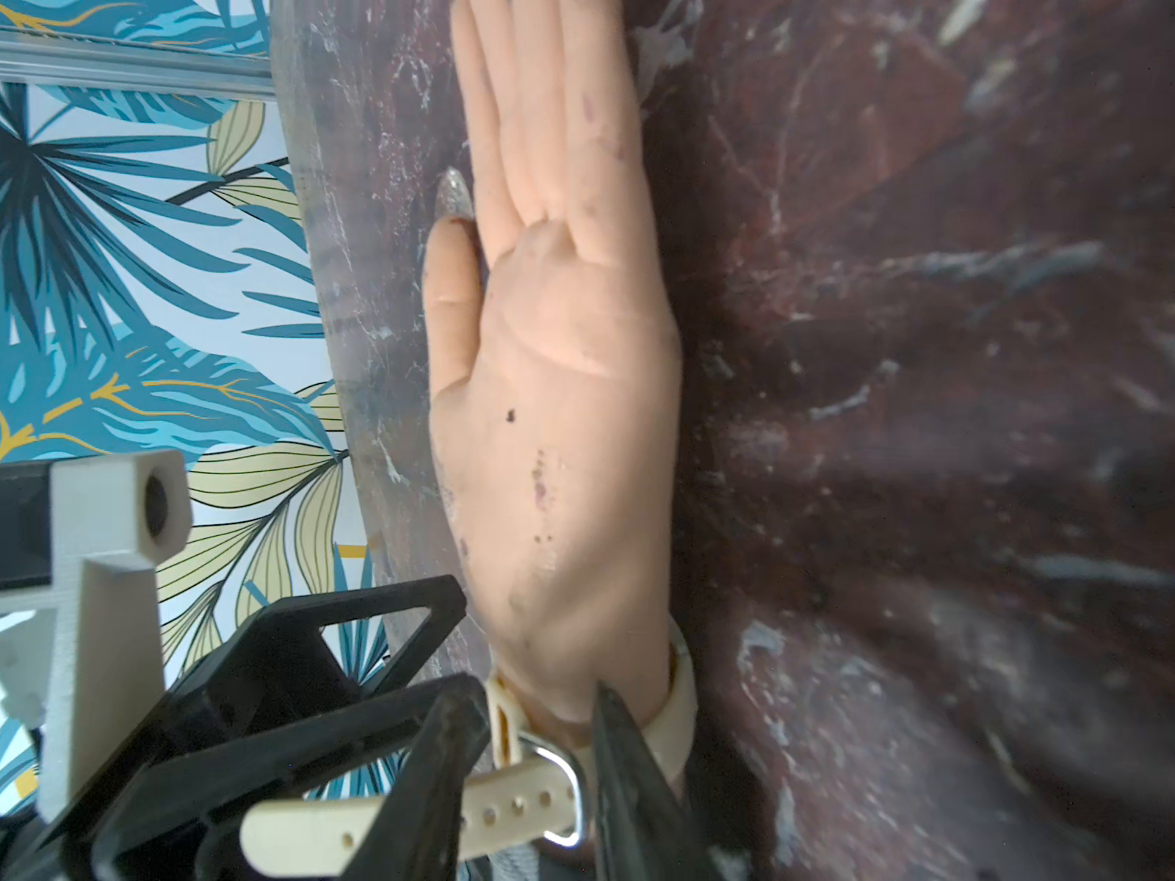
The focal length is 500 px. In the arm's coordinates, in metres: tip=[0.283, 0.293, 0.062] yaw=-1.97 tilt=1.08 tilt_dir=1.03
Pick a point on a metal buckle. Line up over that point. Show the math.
Metal buckle: pixel (576, 771)
Spot straight below the gripper: (571, 694)
Offset right in the image ≈ 0.006 m
Offset up in the image ≈ -0.012 m
Image right, in the arm's axes = (cos(yaw), sin(yaw)) = (cos(-1.97), sin(-1.97)) = (-0.389, -0.921)
Image up, in the arm's axes = (-sin(yaw), cos(yaw)) = (0.921, -0.389)
Move = offset right × image right + offset up × image up = 0.006 × (-0.389, -0.921) + (-0.012) × (0.921, -0.389) = (-0.013, -0.001) m
New position = tip + move = (0.283, 0.293) + (-0.013, -0.001) = (0.270, 0.292) m
Distance to move = √((-0.013)² + (-0.001)²) = 0.013 m
Already lined up (within 0.02 m)? 0.013 < 0.02, so yes
